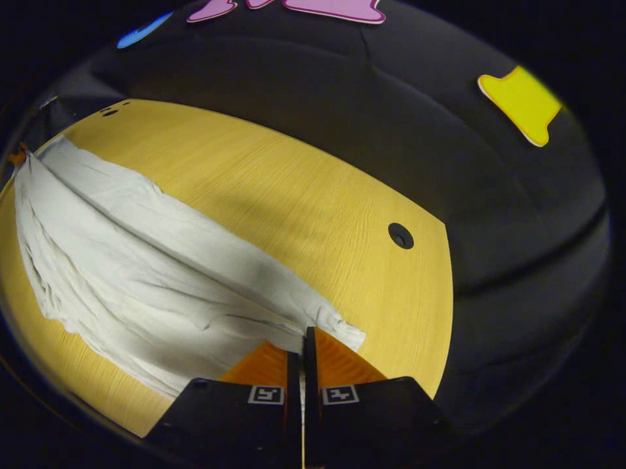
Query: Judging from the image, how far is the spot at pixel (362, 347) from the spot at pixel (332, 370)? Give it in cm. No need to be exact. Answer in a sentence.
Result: Measured in 3D, the distance from the spot at pixel (362, 347) to the spot at pixel (332, 370) is 14 centimeters.
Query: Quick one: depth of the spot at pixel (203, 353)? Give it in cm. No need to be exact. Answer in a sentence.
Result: The spot at pixel (203, 353) has a depth from the camera of 13 centimeters.
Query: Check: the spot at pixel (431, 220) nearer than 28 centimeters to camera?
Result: no
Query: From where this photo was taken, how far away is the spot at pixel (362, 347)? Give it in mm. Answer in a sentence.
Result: The spot at pixel (362, 347) is at a depth of 201 millimeters.
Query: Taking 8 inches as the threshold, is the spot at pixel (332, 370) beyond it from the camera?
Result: no
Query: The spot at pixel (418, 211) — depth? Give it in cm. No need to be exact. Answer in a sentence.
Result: In camera coordinates, the spot at pixel (418, 211) has a depth of 45 centimeters.
